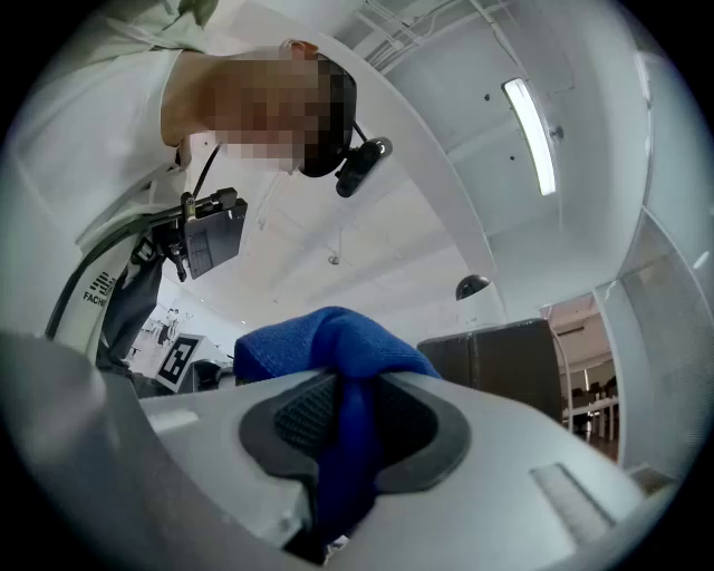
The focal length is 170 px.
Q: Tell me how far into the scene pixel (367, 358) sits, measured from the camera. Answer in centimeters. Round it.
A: 10 centimetres
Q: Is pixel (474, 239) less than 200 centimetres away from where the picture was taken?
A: Yes
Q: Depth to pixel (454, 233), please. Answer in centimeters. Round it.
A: 102 centimetres
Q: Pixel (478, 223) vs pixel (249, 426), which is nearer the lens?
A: Pixel (249, 426)
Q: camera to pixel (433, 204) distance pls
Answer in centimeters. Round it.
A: 90 centimetres
